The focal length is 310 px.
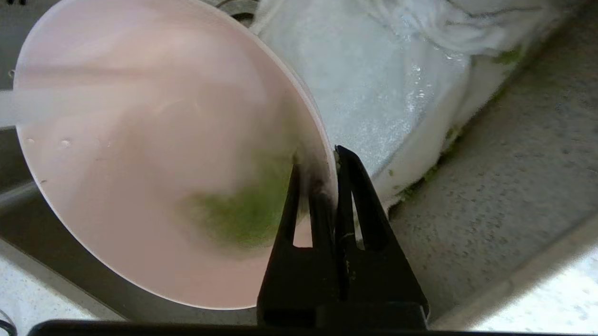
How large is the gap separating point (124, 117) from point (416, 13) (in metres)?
0.28

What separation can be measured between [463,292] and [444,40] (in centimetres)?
24.2

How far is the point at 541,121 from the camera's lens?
24.7cm

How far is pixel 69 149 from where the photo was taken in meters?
0.15

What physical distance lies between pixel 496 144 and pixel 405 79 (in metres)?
0.11

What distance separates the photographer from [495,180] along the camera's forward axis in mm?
257

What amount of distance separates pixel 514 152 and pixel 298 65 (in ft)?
0.73

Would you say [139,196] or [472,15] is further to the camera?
[472,15]

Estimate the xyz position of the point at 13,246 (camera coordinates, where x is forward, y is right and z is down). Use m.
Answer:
(0.314, -0.296, 0.081)

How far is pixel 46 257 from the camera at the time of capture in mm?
320

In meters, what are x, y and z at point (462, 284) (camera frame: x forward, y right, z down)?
(0.226, 0.121, 0.087)

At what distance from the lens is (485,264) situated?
0.706 ft

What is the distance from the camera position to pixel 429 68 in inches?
12.87

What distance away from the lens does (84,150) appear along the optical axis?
155 mm

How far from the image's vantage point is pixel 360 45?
32.0 cm

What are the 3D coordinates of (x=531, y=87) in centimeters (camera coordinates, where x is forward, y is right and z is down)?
(28.6, 21.8, -7.6)

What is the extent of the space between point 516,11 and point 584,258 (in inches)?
9.33

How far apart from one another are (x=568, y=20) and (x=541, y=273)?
0.826 feet

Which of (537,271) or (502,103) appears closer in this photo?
(537,271)

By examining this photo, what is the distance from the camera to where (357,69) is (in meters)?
0.33

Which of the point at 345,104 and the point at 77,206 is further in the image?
the point at 345,104
